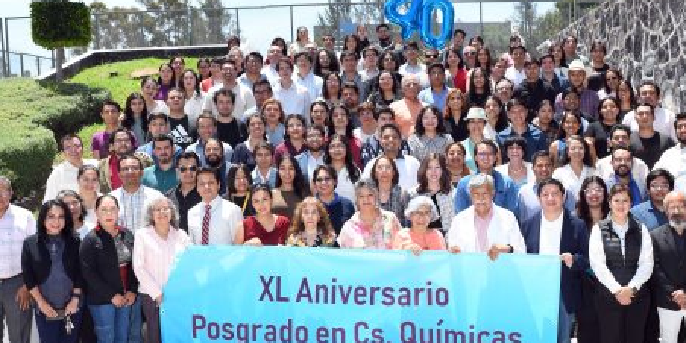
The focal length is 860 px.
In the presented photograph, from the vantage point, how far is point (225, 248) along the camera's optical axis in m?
7.16

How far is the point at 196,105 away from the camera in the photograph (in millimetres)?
10886

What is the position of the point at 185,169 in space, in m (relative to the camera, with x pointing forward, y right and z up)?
(7.86, -1.42, 0.02)

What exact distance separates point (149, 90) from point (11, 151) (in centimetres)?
244

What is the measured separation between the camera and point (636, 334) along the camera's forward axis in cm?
666

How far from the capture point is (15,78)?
23064 mm

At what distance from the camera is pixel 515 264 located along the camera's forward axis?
6.69 m

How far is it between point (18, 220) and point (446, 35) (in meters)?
9.64

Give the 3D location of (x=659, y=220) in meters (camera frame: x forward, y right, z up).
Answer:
(7.05, 2.65, -0.41)

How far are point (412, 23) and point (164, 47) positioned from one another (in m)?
14.5

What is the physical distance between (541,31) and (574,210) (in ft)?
59.1

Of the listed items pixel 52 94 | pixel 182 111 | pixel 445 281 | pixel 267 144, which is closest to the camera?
pixel 445 281

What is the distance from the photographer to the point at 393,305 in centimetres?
689

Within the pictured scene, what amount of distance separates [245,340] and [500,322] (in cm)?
210

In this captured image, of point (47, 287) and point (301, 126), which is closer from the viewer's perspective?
point (47, 287)

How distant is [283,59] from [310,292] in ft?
15.9

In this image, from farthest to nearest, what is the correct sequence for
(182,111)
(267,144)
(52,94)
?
(52,94) > (182,111) > (267,144)

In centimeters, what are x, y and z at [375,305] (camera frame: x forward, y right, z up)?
(691, 26, -109)

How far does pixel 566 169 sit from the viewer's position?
7.98 metres

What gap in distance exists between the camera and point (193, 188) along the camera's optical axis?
796 centimetres

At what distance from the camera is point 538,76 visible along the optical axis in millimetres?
11344

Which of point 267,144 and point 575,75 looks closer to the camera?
point 267,144

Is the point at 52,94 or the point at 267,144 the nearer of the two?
the point at 267,144
